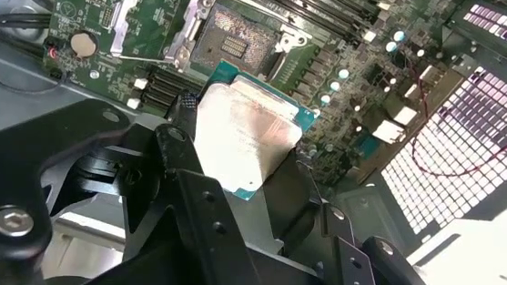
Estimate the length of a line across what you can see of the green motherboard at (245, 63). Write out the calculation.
Actual size: about 33.6 cm
Edge pixels: (45, 63), (450, 63)
Size in pixels = 450 - 45 = 405 px
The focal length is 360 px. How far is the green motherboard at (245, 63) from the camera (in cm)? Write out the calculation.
Distance from the camera = focal length * actual size / size in pixels = 360 * 33.6 / 405 = 29.9 cm
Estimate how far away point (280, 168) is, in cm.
15.0
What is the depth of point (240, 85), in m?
0.133
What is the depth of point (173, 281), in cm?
6.9
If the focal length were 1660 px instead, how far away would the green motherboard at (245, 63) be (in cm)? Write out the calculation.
Distance from the camera = focal length * actual size / size in pixels = 1660 * 33.6 / 405 = 137.7 cm
